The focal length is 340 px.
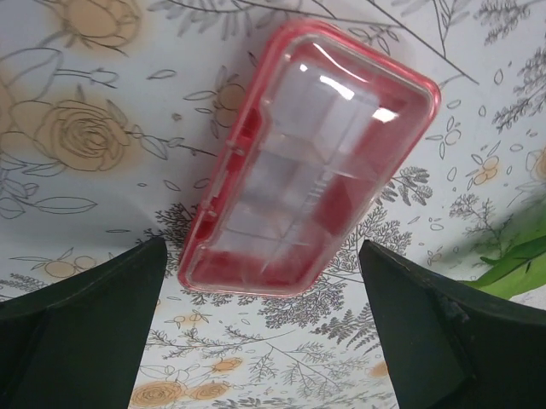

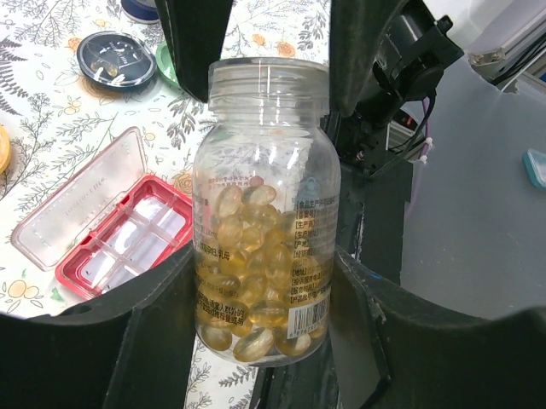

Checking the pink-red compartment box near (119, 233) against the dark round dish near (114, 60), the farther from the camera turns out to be the dark round dish.
